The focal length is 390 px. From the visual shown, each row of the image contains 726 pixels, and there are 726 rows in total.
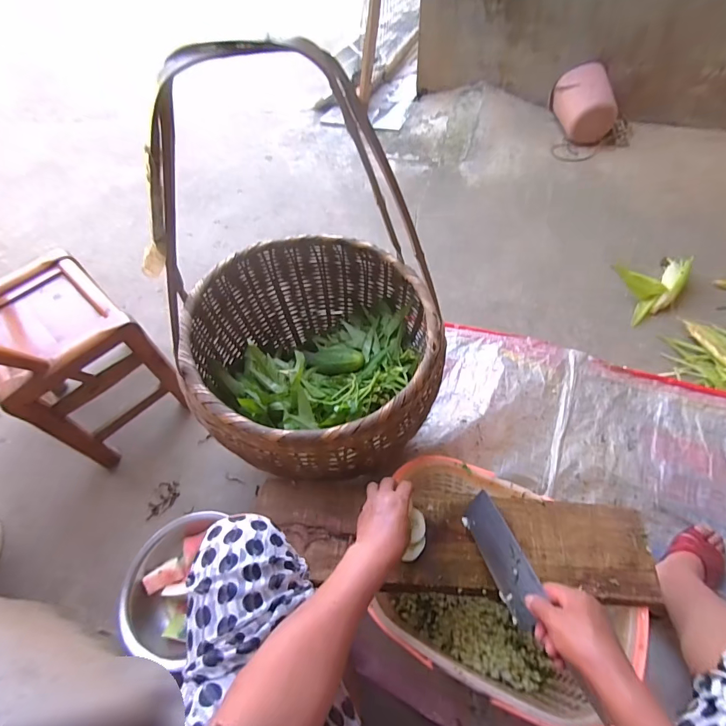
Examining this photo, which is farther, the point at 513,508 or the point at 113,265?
the point at 113,265

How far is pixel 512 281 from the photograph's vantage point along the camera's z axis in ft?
4.23

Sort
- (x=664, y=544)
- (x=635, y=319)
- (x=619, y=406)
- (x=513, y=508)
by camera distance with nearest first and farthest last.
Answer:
(x=513, y=508)
(x=664, y=544)
(x=619, y=406)
(x=635, y=319)

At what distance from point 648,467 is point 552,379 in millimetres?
287

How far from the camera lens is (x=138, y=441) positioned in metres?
1.02

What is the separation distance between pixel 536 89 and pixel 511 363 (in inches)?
64.05

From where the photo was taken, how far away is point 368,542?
0.48 m

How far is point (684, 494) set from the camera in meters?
0.86

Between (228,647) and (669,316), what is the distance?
135.1 centimetres

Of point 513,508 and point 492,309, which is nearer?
point 513,508

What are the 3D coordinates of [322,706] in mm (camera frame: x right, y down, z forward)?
(-36, 301, 338)

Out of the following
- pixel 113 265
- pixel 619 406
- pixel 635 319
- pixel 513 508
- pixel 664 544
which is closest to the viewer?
pixel 513 508

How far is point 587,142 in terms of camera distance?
1.72 m

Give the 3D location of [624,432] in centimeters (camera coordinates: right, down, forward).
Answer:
(64.3, 17.0, 95.1)

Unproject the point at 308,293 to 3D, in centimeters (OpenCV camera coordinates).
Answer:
(-14.2, -18.2, 101.5)

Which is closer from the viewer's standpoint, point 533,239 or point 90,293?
point 90,293

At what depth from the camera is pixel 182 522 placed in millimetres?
845

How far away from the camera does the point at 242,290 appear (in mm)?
927

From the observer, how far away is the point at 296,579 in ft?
1.44

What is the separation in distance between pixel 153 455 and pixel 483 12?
2304mm

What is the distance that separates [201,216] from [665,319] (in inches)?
69.31

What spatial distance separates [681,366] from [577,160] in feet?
3.54

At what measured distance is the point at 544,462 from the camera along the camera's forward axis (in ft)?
3.00
